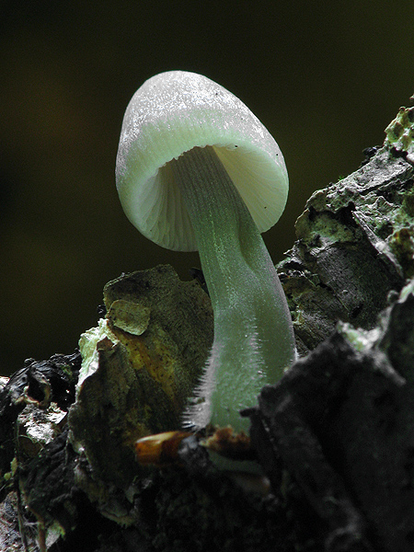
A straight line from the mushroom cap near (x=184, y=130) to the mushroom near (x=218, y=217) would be 13 millimeters long.
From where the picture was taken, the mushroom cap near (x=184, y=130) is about 61 millimeters away.
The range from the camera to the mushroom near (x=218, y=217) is 71 millimeters.
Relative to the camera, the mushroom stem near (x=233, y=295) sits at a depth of 66 millimeters.
